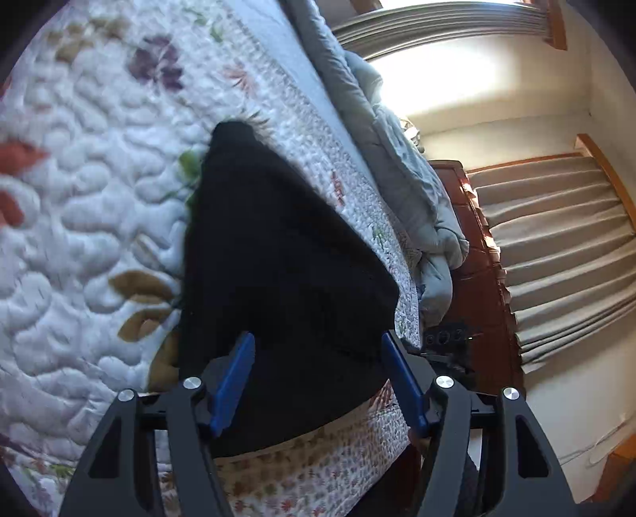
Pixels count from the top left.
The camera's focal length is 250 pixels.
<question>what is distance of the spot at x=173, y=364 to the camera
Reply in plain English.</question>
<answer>From the lens, the spot at x=173, y=364 is about 9.7 cm away.</answer>
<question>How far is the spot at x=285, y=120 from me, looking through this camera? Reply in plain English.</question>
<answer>From the look of it, the spot at x=285, y=120 is 29.5 cm from the camera.</answer>
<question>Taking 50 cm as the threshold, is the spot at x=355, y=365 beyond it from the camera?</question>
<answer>Nope</answer>
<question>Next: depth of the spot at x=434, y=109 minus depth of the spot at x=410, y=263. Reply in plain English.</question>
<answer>The extra depth of the spot at x=434, y=109 over the spot at x=410, y=263 is 67.0 cm.</answer>
